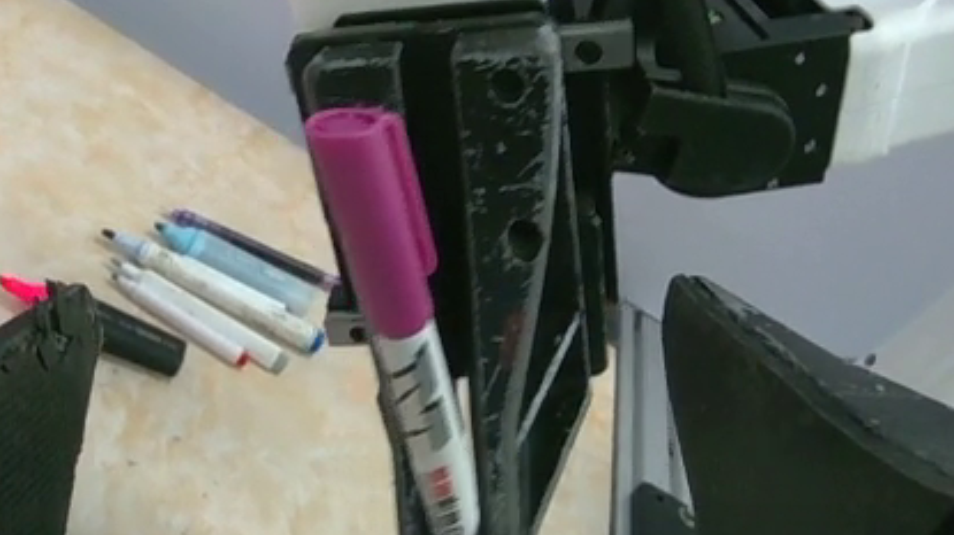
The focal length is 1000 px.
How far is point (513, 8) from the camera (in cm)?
22.7
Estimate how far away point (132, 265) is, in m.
0.545
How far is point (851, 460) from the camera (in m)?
0.088
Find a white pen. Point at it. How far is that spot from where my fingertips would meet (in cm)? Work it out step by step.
Where the fingertips would meet: pixel (386, 301), depth ≈ 14.9 cm
White pen: pixel (217, 288), depth ≈ 56.2 cm
Ahead = object depth - fingertip depth = 56.2 - 14.9 = 41.3 cm
Right of the fingertips ≈ -9.6 cm
Down from the fingertips ≈ 4.6 cm
Distance = √(ahead² + right² + down²) = √(41.3² + (-9.6)² + 4.6²) = 42.6 cm
